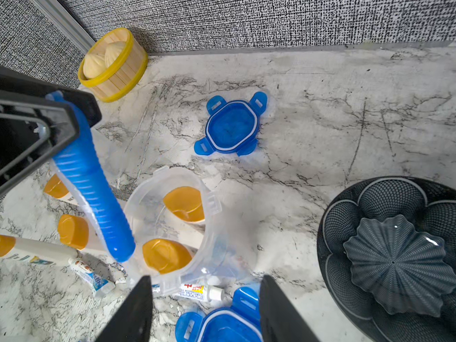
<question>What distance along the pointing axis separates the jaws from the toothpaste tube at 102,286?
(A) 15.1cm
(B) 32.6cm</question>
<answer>A</answer>
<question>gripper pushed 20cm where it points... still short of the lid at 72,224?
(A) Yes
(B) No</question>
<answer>B</answer>
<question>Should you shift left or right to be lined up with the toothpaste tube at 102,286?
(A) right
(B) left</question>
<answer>B</answer>
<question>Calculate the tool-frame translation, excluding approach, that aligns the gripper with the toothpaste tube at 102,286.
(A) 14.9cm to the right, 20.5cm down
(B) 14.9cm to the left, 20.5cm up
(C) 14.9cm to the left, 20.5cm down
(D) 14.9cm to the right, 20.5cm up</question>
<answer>C</answer>
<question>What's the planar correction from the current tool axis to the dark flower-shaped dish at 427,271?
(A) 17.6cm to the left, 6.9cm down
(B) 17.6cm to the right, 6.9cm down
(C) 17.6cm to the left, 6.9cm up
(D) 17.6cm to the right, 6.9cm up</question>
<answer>B</answer>
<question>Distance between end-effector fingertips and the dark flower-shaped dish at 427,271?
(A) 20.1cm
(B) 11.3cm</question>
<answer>A</answer>
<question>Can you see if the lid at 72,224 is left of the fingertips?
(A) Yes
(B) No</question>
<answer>A</answer>
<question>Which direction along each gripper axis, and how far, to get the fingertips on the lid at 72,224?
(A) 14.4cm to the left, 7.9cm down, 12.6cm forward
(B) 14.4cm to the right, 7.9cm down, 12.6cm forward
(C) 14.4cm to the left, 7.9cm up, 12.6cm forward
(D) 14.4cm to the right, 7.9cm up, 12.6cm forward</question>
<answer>A</answer>
